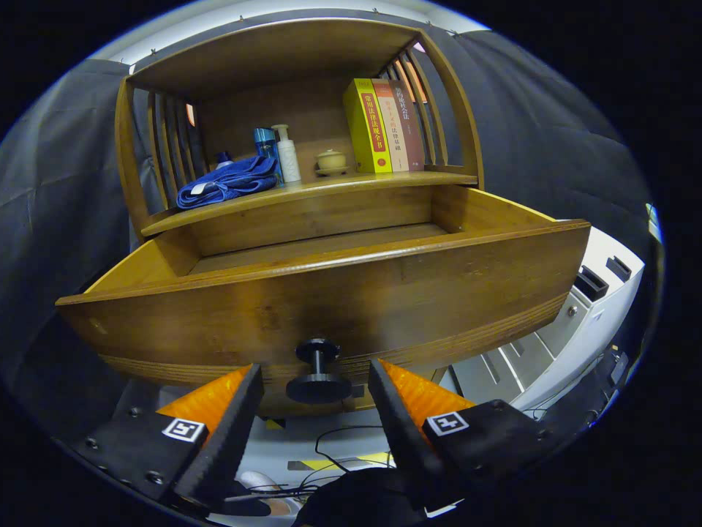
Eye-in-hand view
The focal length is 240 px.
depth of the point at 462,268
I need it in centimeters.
13.1 cm
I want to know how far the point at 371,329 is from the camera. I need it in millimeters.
142 mm
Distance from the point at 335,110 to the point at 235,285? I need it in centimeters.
64.2 cm
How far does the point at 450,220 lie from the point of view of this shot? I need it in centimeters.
39.6 cm
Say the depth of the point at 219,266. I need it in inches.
14.9 in
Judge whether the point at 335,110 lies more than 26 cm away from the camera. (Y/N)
Y
